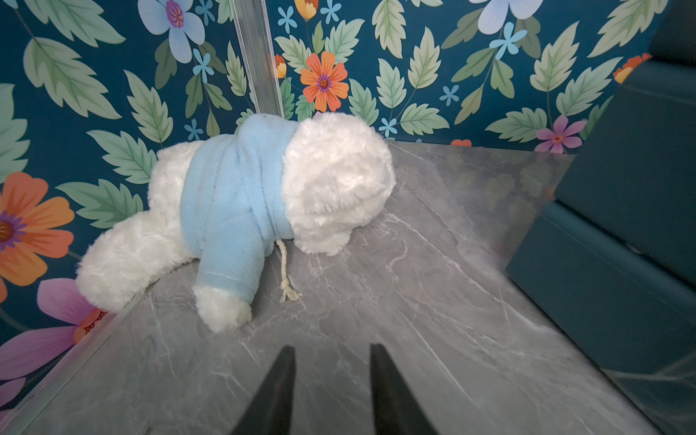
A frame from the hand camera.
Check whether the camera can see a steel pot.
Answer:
No.
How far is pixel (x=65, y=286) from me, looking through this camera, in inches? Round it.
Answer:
8
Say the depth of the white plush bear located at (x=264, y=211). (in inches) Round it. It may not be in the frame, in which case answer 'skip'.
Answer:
7
